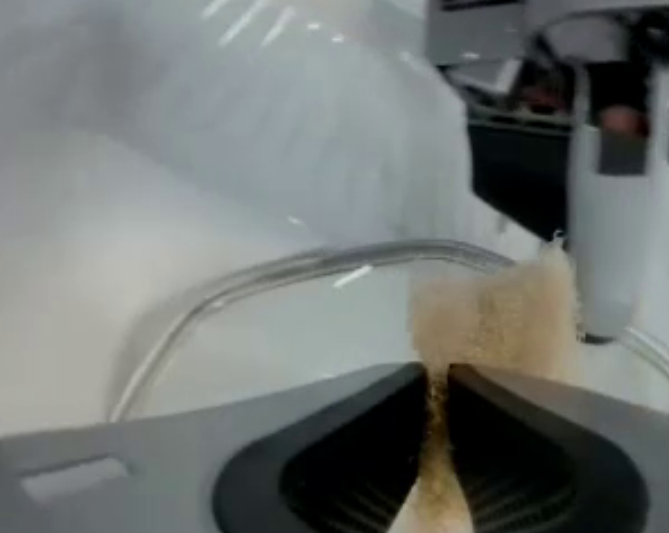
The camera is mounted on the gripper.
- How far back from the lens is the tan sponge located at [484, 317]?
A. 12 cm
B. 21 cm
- A
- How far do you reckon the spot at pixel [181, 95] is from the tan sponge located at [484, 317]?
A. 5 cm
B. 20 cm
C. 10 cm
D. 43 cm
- B
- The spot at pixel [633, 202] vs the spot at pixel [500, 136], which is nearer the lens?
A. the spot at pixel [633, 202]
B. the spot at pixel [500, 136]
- A
